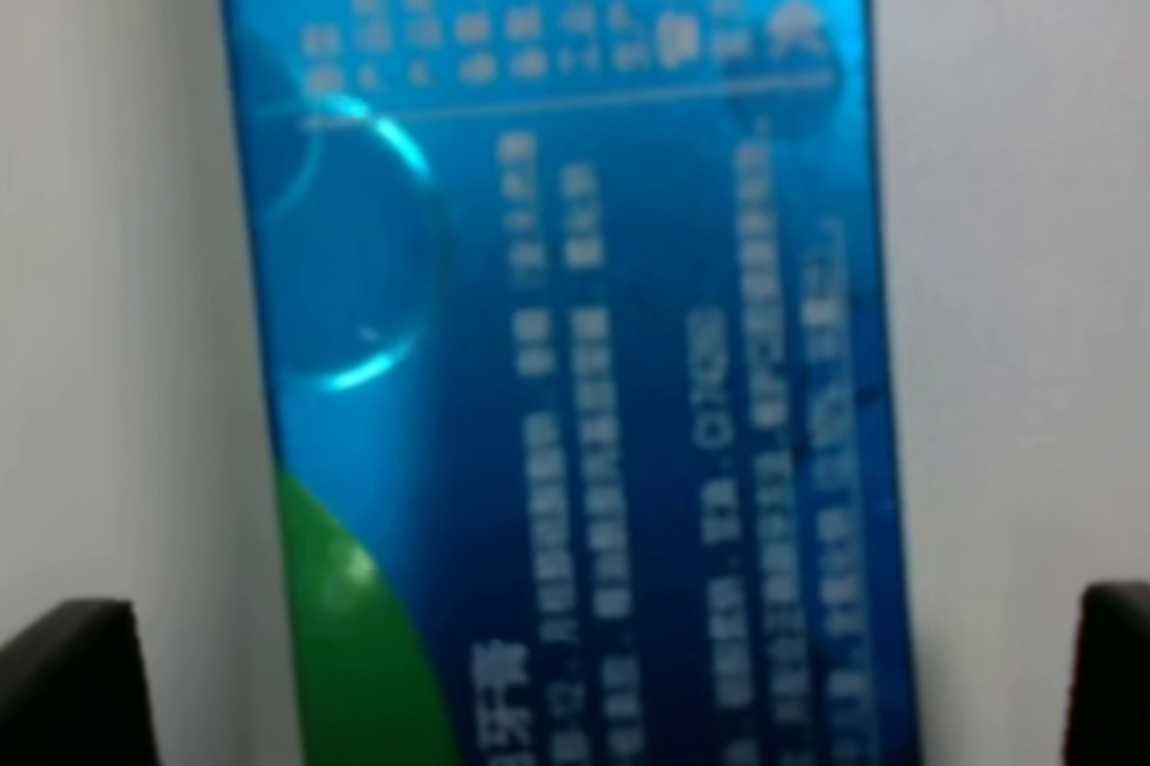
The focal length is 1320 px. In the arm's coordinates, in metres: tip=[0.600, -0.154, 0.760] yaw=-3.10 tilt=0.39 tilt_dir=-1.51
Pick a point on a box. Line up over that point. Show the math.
Box: at (557, 345)
Going straight down, the gripper lands at: (585, 654)
Offset right in the picture ≈ -0.003 m
Offset up in the picture ≈ 0.029 m
Picture right, in the arm's axes = (cos(yaw), sin(yaw)) = (cos(-3.10), sin(-3.10)) = (-0.999, -0.042)
Picture up, in the arm's axes = (-sin(yaw), cos(yaw)) = (0.042, -0.999)
Move = offset right × picture right + offset up × picture up = -0.003 × (-0.999, -0.042) + 0.029 × (0.042, -0.999) = (0.004, -0.029) m
New position = tip + move = (0.600, -0.154) + (0.004, -0.029) = (0.604, -0.183) m
Length of the move = √(0.004² + (-0.029)²) = 0.029 m
Lined up already (within 0.02 m)? 0.029 ≥ 0.02, so no
